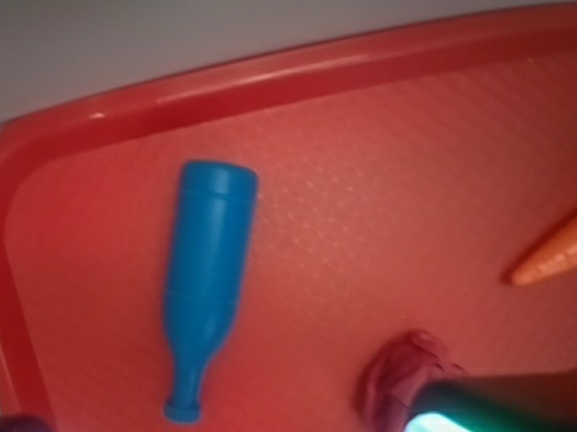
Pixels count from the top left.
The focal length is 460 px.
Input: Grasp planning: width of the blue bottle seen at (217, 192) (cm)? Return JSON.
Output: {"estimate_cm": 3}
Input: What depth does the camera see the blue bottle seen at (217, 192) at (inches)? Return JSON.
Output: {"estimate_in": 7}
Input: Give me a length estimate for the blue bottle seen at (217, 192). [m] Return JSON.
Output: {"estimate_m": 0.11}
